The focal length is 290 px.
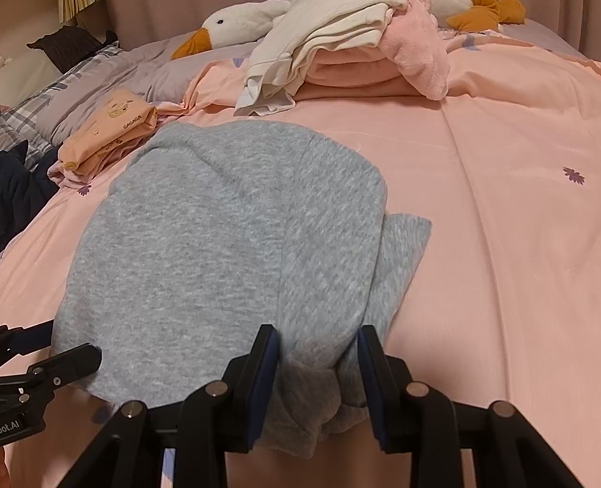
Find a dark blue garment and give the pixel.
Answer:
[9, 194]

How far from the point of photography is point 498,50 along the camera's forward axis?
29.0cm

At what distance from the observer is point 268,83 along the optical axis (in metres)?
0.33

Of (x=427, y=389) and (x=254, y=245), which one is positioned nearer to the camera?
(x=427, y=389)

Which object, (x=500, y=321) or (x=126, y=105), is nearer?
(x=500, y=321)

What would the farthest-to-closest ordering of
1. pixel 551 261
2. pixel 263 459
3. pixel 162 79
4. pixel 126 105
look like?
pixel 162 79 → pixel 126 105 → pixel 551 261 → pixel 263 459

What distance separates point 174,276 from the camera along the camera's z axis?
150mm

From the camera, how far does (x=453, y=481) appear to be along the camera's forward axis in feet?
0.12

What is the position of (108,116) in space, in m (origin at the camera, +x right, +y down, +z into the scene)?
(-0.309, -0.207, 0.355)

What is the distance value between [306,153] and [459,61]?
311mm

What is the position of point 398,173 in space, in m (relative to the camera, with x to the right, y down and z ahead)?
(0.077, -0.058, 0.218)

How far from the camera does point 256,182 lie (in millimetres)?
172

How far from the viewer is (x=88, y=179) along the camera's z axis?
352 mm

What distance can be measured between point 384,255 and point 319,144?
0.268 ft

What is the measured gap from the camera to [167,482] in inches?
3.74

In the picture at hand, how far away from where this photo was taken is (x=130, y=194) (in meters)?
0.19

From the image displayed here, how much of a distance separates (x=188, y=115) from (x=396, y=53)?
1.123 ft

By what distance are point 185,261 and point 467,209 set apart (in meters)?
0.18
